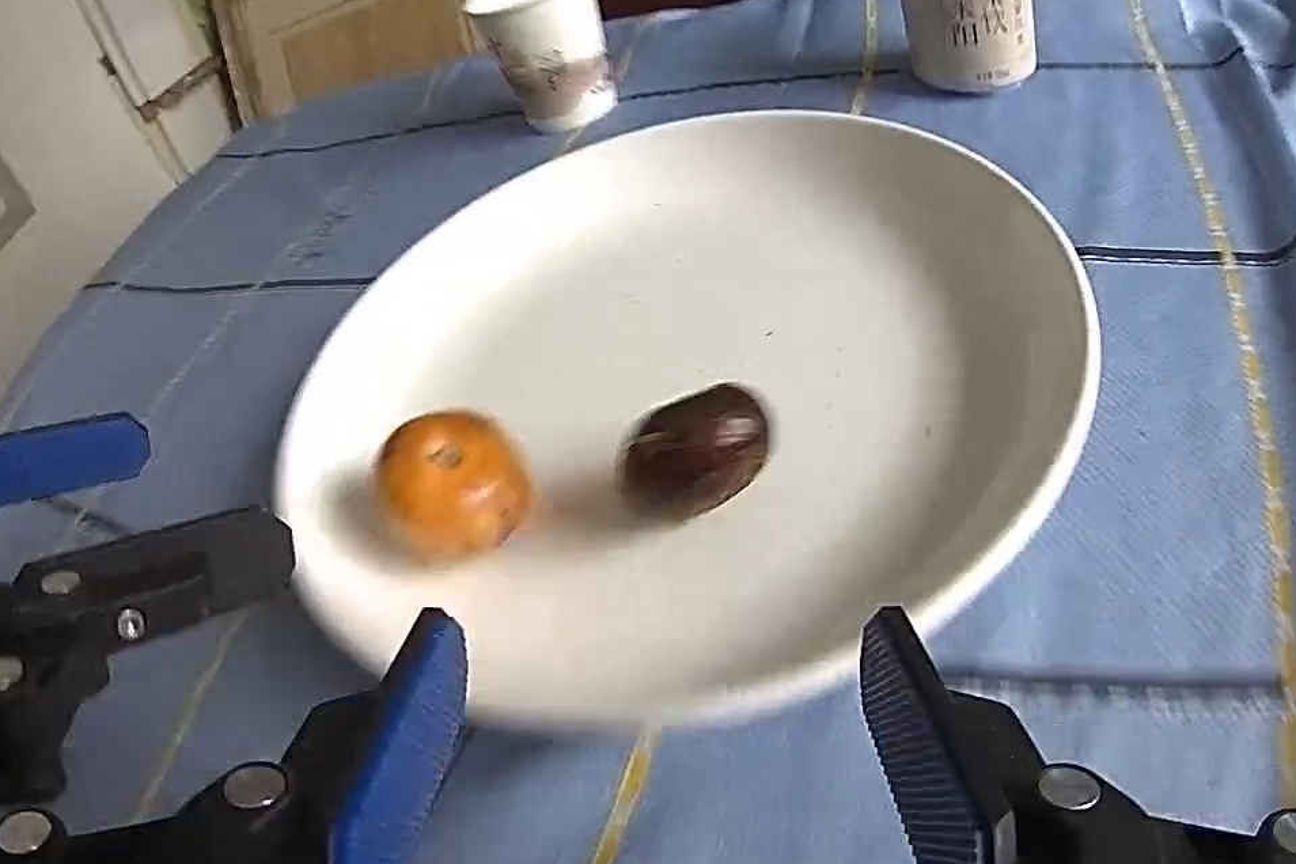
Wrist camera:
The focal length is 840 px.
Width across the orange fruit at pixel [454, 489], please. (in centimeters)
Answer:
4.1
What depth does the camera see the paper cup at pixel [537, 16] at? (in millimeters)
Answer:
400
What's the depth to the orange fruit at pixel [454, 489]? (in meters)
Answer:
0.223
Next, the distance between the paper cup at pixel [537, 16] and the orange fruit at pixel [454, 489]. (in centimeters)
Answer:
28.8
